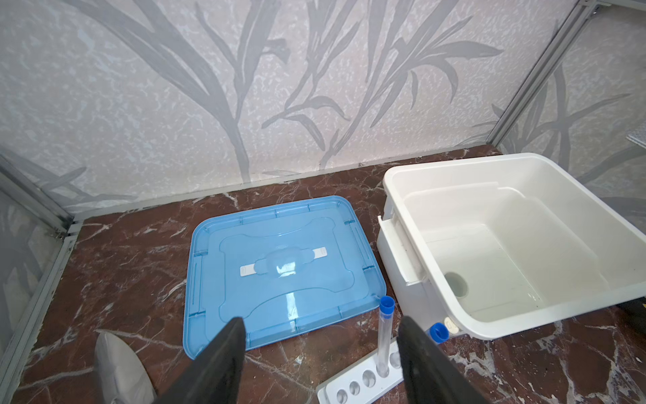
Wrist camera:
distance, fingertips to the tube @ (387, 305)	183 millimeters
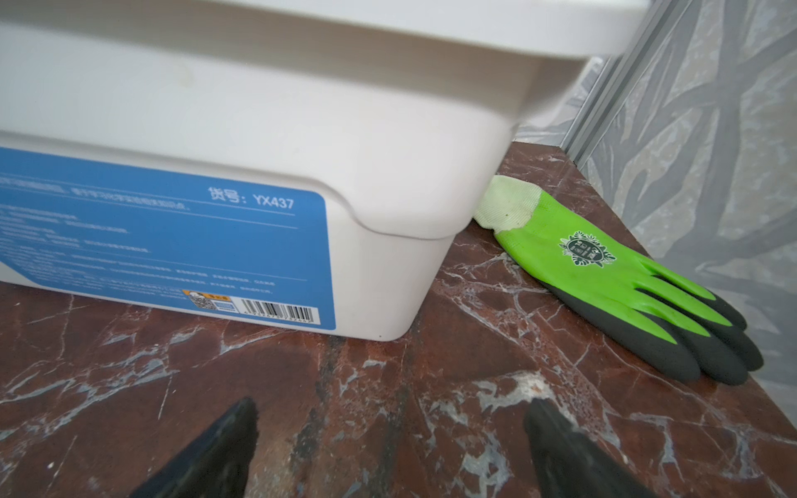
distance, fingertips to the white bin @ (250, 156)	87 millimeters
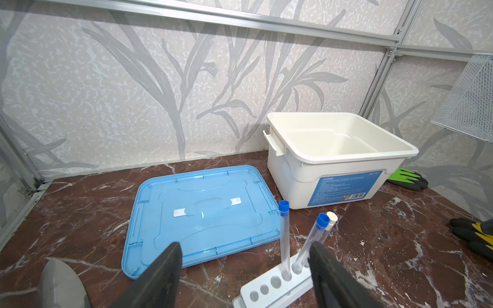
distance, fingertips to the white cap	200 millimeters
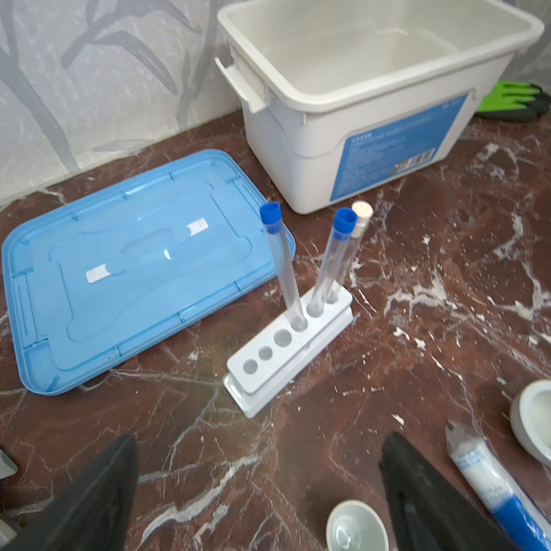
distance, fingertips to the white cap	181 millimeters
